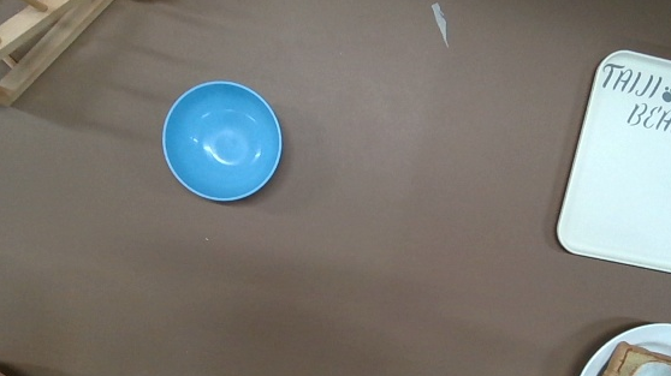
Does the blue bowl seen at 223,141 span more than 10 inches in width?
no
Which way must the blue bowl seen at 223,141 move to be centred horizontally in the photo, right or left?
right
